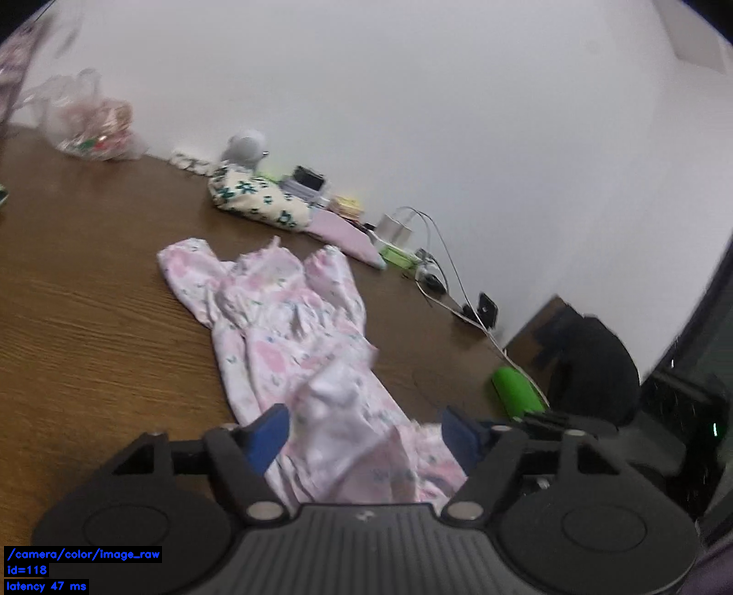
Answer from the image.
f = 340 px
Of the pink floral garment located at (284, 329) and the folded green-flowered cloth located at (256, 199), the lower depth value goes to the pink floral garment.
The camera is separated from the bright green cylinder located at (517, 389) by 468 millimeters.
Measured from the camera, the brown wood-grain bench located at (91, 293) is 202 millimeters away.
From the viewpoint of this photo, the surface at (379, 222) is 866 millimeters away.
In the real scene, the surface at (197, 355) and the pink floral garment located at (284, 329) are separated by 75 millimeters, point to point.
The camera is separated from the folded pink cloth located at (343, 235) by 638 millimeters.
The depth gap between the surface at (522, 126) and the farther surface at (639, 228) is 193 millimeters.
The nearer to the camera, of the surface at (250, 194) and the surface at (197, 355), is the surface at (197, 355).
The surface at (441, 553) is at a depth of 47 millimeters.
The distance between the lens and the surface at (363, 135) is 710 millimeters.
